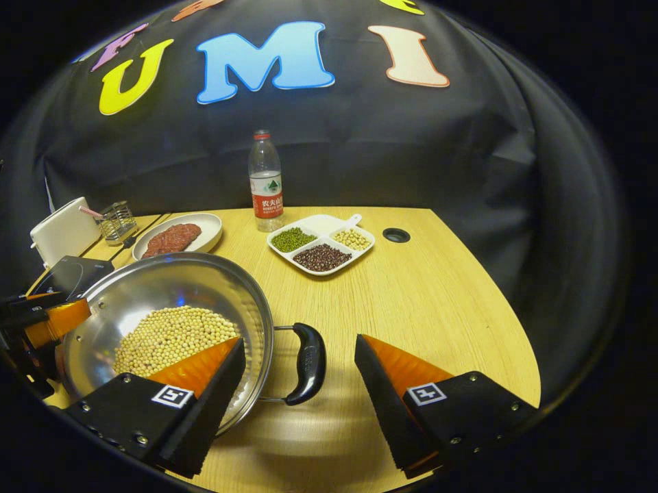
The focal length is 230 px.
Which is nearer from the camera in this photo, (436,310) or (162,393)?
(162,393)

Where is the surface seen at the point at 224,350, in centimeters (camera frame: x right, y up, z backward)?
(-6.5, -7.6, -11.5)

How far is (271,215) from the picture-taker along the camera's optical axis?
0.420 metres

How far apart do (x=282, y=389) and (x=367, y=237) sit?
306 millimetres

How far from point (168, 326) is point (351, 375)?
229 mm

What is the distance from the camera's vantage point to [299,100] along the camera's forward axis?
1.317 ft

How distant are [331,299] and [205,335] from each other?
16.8cm

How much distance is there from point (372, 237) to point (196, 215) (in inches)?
15.88

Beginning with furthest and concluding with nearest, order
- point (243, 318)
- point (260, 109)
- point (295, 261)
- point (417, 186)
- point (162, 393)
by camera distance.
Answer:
point (417, 186) → point (260, 109) → point (295, 261) → point (243, 318) → point (162, 393)

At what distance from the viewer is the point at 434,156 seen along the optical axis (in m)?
0.462

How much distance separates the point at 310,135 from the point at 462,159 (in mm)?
390

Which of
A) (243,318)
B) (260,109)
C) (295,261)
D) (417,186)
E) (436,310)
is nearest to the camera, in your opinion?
(243,318)

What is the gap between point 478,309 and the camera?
0.252 meters

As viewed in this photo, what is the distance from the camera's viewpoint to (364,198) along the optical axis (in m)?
0.542

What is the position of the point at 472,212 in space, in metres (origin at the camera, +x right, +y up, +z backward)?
(0.414, 0.110, -0.524)

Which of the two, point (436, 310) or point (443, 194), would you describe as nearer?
point (436, 310)

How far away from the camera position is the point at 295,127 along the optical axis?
44.1 centimetres

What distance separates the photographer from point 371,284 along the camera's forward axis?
308 millimetres

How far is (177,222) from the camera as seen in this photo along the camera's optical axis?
44.0 cm

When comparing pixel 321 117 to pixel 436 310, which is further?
pixel 321 117

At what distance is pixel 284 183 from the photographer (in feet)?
1.708

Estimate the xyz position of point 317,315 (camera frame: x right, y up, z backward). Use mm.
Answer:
(-13, -96, -258)

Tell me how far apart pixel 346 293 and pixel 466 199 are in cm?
47.7
